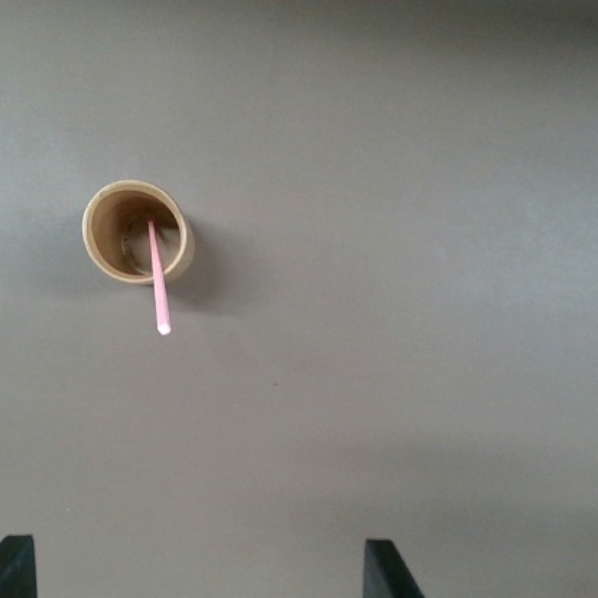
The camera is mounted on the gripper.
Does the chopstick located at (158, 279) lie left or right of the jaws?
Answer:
left
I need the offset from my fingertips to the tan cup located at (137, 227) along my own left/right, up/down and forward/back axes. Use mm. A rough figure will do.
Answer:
left: 86 mm, up: 133 mm and forward: 397 mm
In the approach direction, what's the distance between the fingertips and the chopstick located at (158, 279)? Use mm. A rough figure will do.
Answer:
268 mm
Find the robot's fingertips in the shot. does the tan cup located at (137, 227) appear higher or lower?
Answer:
higher
